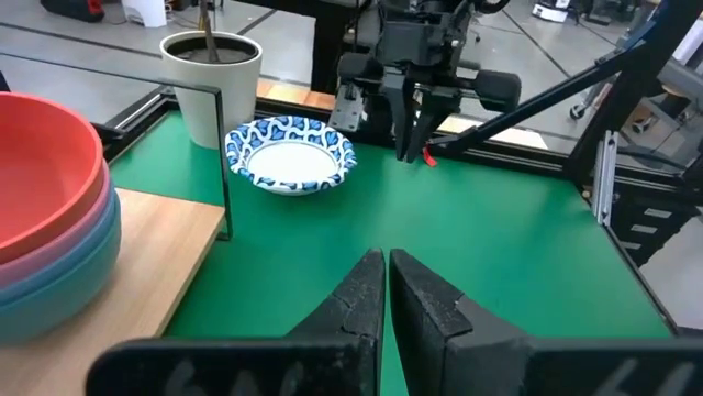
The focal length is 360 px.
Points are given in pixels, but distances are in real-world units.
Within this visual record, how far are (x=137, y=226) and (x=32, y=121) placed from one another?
0.123 m

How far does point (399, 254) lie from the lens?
0.333 feet

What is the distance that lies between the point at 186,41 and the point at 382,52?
0.339m

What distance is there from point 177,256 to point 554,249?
0.459 metres

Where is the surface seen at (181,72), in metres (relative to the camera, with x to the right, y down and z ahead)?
(-0.218, -0.163, 0.446)

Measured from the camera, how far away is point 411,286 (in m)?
0.079

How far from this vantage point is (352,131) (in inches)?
24.06

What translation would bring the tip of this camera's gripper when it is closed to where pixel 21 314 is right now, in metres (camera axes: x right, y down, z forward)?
(-0.203, 0.046, 0.095)

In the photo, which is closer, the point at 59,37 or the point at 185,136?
the point at 185,136

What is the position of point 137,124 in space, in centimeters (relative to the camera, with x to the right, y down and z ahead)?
(-32.7, -11.5, 53.2)

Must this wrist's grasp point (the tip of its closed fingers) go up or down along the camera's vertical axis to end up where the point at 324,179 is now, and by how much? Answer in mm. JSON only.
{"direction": "up", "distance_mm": 46}

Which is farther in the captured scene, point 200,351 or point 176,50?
point 176,50

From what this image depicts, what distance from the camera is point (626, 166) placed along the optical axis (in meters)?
0.667

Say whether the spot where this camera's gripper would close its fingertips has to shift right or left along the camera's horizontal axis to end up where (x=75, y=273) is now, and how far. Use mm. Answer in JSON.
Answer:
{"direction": "left", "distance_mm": 184}

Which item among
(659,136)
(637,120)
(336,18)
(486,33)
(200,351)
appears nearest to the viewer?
(200,351)

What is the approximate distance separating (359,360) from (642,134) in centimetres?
346.8

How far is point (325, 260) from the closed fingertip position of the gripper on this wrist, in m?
0.303

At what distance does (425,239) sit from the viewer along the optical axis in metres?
0.456

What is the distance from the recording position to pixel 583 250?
486 mm

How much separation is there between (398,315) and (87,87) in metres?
2.961

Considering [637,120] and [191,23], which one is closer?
[637,120]

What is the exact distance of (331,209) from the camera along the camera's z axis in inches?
18.55

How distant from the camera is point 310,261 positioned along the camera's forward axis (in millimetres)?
401

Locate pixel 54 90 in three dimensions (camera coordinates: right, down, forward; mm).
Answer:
(-1893, -697, 2220)

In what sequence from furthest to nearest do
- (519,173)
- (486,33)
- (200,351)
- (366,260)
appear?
1. (486,33)
2. (519,173)
3. (366,260)
4. (200,351)

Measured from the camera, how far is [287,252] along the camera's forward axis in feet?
1.331

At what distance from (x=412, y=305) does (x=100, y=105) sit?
2.712 m
